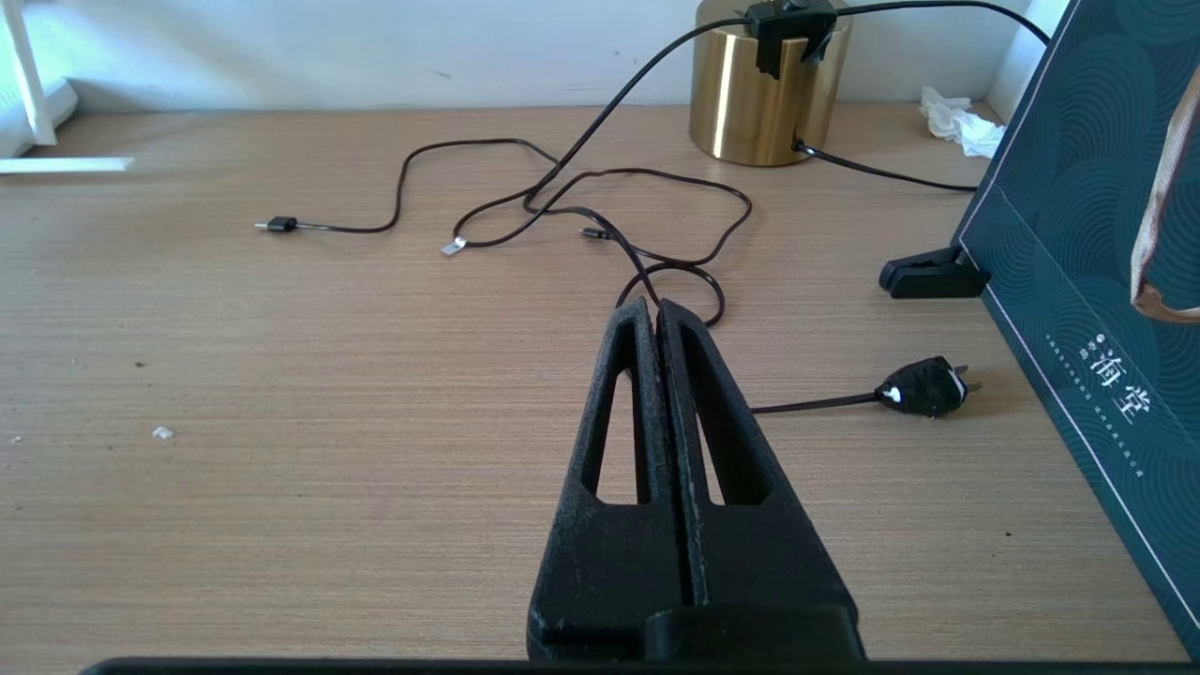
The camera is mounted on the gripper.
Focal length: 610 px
I'd like to know the width of the black plug at <922, 390>. In cm, please. Answer in JSON. Answer: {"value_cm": 3.2}
Tell me which of the connector at <281, 223> and the black plug at <922, 390> is more distant from the lens. Answer in JSON. Answer: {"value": "connector"}
